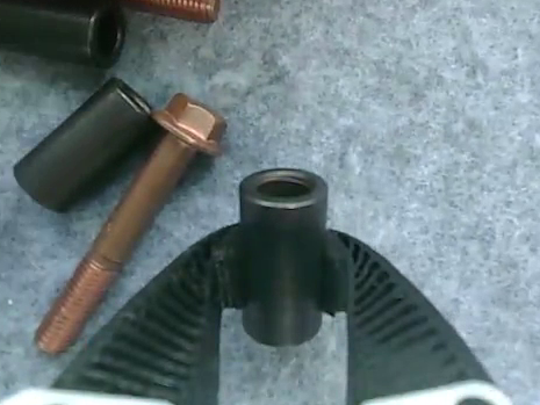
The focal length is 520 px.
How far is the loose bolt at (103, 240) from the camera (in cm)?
13.5
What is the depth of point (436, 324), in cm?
9.2
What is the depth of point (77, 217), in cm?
14.5
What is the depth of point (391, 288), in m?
0.101
